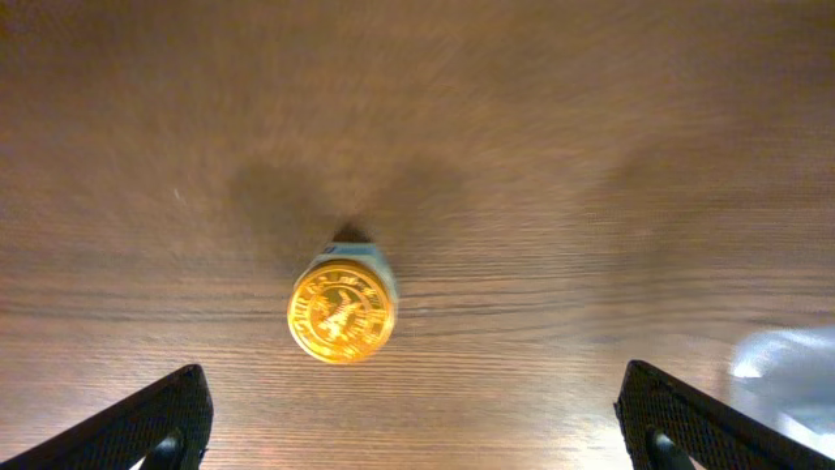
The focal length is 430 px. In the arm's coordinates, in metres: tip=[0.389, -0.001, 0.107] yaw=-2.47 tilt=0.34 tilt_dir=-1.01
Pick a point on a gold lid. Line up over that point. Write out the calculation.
Gold lid: pixel (341, 313)
Spot straight below the gripper: (408, 273)
Offset right in the image: about -0.026 m
Offset up in the image: about -0.004 m
Image right, in the arm's axes = (cos(yaw), sin(yaw)) = (cos(-2.47), sin(-2.47)) = (-0.783, -0.622)
Image up, in the arm's axes = (-sin(yaw), cos(yaw)) = (0.622, -0.783)
Move = offset right * image right + offset up * image up = -0.026 * (-0.783, -0.622) + (-0.004) * (0.622, -0.783) = (0.018, 0.019) m
Target = tip + move = (0.389, -0.001) + (0.018, 0.019) = (0.407, 0.018) m
Length of the move = sqrt(0.018^2 + 0.019^2) = 0.026 m
Lined up before moving (within 0.02 m)? 0.026 >= 0.02, so no
